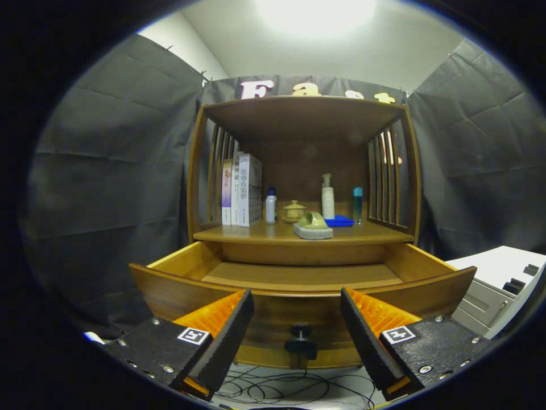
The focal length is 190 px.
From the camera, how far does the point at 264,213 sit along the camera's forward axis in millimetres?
728

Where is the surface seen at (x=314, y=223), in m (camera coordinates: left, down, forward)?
(-0.089, 0.045, 0.391)

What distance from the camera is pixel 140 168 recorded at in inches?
31.04

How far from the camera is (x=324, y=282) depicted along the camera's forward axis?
38.2 centimetres

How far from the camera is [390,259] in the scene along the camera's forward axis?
410 mm

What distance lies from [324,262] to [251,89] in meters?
1.495

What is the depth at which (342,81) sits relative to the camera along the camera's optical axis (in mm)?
1161

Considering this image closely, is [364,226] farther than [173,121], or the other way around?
[173,121]

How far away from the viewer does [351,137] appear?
0.620 metres

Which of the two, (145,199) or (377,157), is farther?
(145,199)

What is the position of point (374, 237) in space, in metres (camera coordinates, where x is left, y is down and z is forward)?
(-0.223, 0.081, 0.362)

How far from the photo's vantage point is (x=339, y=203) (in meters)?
0.703

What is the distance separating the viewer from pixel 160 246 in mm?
855

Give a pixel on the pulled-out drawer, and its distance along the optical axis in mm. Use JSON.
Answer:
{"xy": [299, 273], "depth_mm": 447}

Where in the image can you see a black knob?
(300, 340)

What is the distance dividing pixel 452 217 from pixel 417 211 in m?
0.882

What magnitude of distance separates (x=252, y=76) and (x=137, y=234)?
62.02 inches

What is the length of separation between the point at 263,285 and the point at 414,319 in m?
0.364

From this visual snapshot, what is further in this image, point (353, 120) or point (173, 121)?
point (173, 121)

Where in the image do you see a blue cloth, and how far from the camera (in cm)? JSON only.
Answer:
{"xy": [340, 221], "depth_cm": 54.1}
